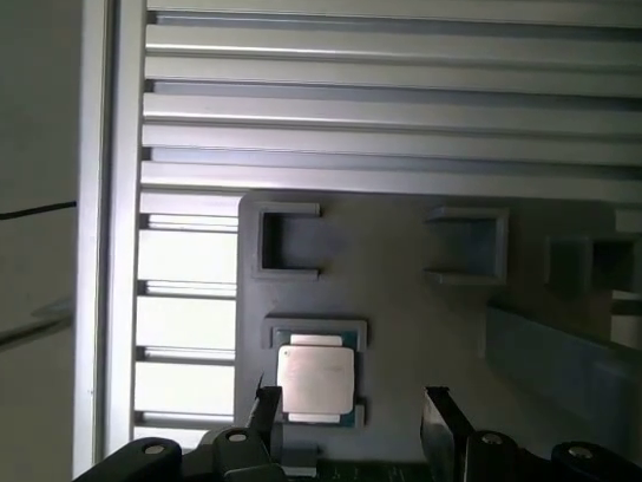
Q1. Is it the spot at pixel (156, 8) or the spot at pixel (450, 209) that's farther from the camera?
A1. spot at pixel (156, 8)

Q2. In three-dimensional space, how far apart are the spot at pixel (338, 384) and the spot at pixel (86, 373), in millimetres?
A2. 152

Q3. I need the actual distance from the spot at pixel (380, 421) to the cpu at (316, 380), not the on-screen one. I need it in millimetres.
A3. 49

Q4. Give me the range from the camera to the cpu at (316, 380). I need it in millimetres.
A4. 252

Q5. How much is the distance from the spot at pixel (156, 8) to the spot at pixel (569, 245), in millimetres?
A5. 269

